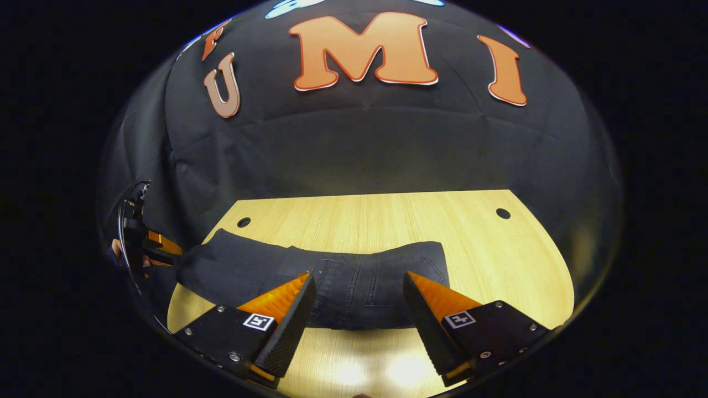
**Question:** Is the spot at pixel x=282, y=168 or the spot at pixel x=458, y=137 the nearer one?
**Answer:** spot at pixel x=458, y=137

**Question:** How far from the spot at pixel x=245, y=277 is the spot at pixel x=267, y=172? In m, please. Digits only.
**Answer:** 0.406

**Question:** What's the distance to the spot at pixel x=231, y=279 from the camera position? In m, please. Digits only.
**Answer:** 0.299

**Question:** Which of these two is further from the camera: the spot at pixel x=245, y=277, the spot at pixel x=267, y=172?
**Answer:** spot at pixel x=267, y=172

**Question:** Need the farther of the spot at pixel x=250, y=177 and the spot at pixel x=324, y=252 from the camera.
**Answer:** spot at pixel x=250, y=177

**Question:** what is distance between the spot at pixel x=231, y=279 and the spot at pixel x=458, y=137
In m, please. Digits only.
**Answer:** 0.706

**Question:** In three-dimensional space, how far apart are the spot at pixel x=250, y=177 and the spot at pixel x=282, y=168? In m, please. Digits only.
**Answer:** 0.167

